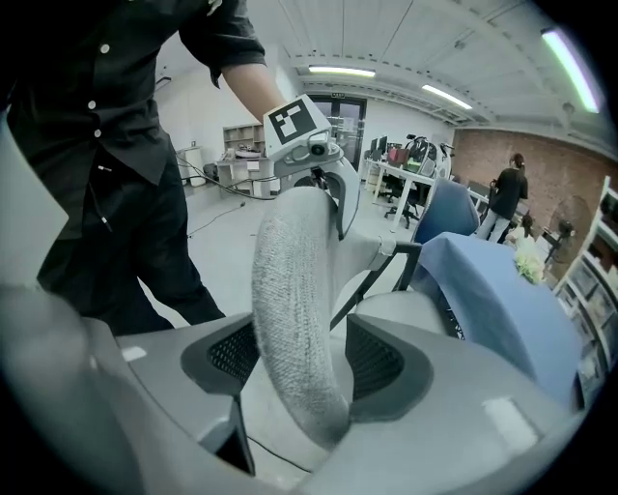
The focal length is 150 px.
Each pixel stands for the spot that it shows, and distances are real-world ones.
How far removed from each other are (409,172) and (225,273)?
6.927 feet

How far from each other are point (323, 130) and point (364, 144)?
516.4cm

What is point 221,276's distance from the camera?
3.524 ft

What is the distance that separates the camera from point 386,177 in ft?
8.584

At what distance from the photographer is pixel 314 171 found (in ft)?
0.632

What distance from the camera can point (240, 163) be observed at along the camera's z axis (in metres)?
2.090

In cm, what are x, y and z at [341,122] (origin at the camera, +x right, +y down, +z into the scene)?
(106.9, -376.7, 374.4)

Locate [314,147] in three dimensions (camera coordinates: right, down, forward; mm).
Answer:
(8, -114, 157)

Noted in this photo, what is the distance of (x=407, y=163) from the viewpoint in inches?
52.16

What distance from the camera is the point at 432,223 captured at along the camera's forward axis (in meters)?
0.641

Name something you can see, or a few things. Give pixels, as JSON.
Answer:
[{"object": "backrest", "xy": [289, 281]}]

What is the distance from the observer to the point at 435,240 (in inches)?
15.30

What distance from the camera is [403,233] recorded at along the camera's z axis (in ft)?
5.722

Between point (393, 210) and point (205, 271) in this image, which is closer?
point (205, 271)

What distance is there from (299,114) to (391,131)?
5345 millimetres

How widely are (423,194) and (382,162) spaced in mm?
1034

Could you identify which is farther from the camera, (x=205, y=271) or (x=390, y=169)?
(x=390, y=169)

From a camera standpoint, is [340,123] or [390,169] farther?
[340,123]
